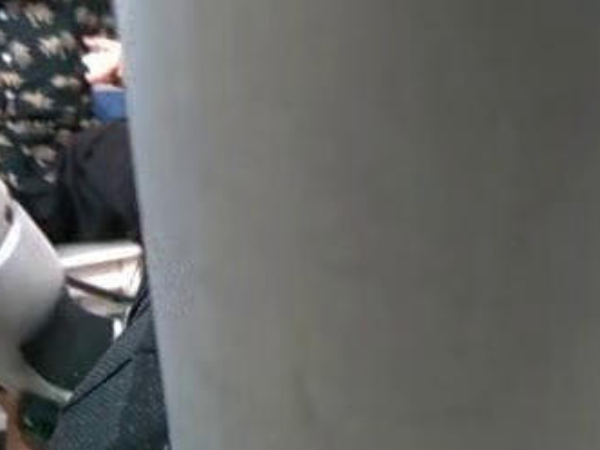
Query: Tell me the depth offset from the point at (537, 55) to the person located at (4, 13). Use cm. Tell me briefly.
Result: Roughly 121.7 centimetres farther from the camera.
Query: I'm wondering how far the point at (465, 277) is from the point at (584, 253). Use cm. Tell me briefly.
Result: ~0.7 centimetres
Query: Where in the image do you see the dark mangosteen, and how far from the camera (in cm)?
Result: There isn't a dark mangosteen in this view.
Query: How far off is the point at (514, 159) from whoever took this picture? Use cm. Tell me briefly.
Result: Its depth is about 4.2 centimetres.
